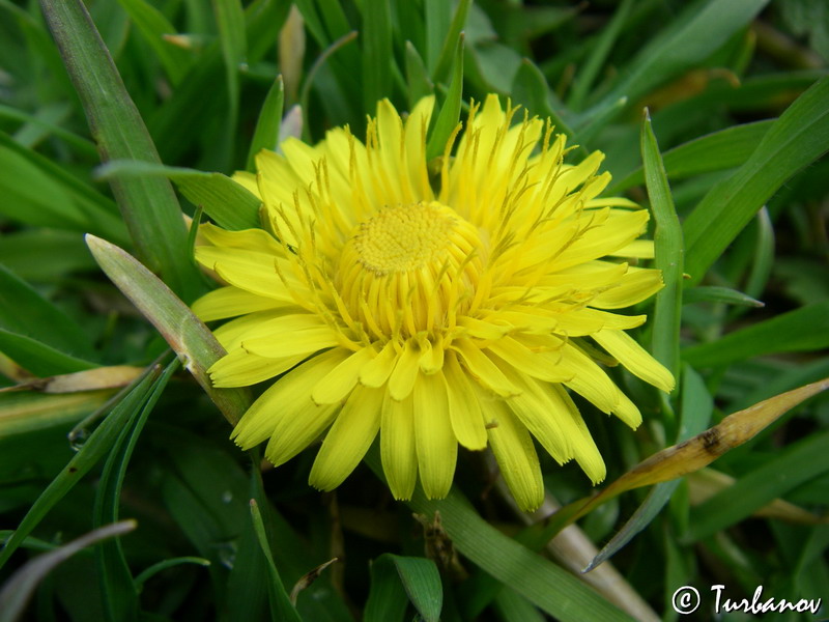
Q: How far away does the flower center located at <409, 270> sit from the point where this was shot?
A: about 0.082 m
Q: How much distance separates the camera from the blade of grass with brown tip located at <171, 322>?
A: about 0.081 m
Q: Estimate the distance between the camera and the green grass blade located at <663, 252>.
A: about 0.085 m
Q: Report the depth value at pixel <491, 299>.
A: about 0.083 m
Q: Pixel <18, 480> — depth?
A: about 0.092 m
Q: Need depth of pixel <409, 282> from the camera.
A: about 0.082 m
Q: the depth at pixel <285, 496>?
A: about 0.095 m
